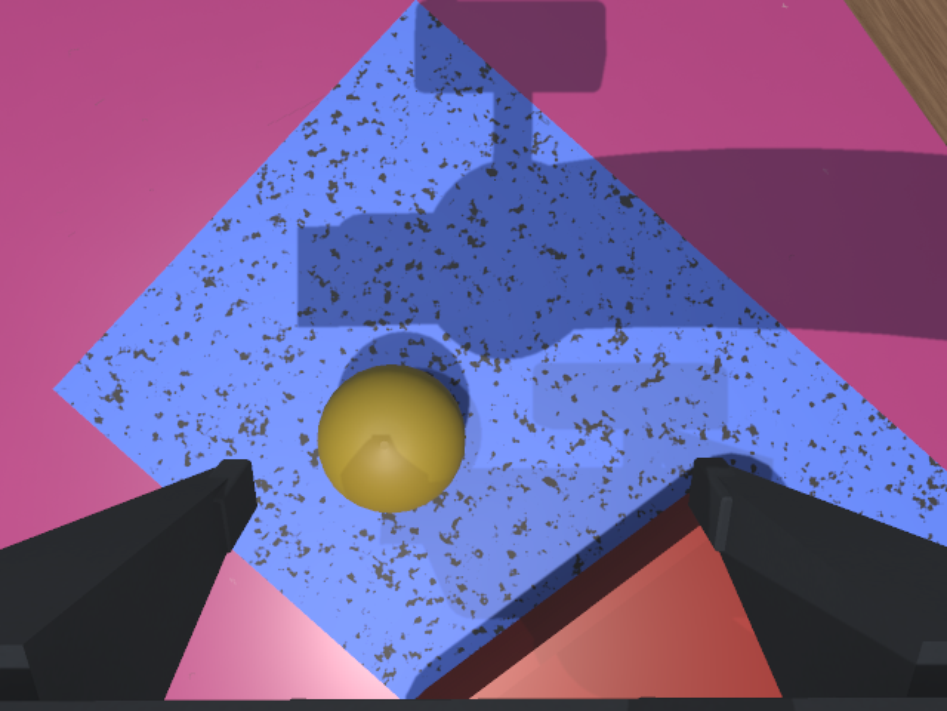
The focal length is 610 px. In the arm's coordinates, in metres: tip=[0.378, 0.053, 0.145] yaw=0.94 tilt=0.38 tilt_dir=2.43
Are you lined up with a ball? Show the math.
Ball: at (391, 439)
Going straight down, the gripper lands at: (464, 436)
Offset right in the image ≈ -0.025 m
Offset up in the image ≈ 0.000 m
Image right, in the arm's axes = (cos(yaw), sin(yaw)) = (cos(0.94), sin(0.94)) = (0.590, 0.808)
Image up, in the arm's axes = (-sin(yaw), cos(yaw)) = (-0.808, 0.590)
Move = offset right * image right + offset up * image up = -0.025 * (0.590, 0.808) + 0.000 * (-0.808, 0.590) = (-0.015, -0.020) m
Goal = tip + move = (0.378, 0.053) + (-0.015, -0.020) = (0.363, 0.033) m
Length of the move = sqrt((-0.015)^2 + (-0.020)^2) = 0.025 m
Lined up (within 0.02 m)? 0.025 >= 0.02, so no
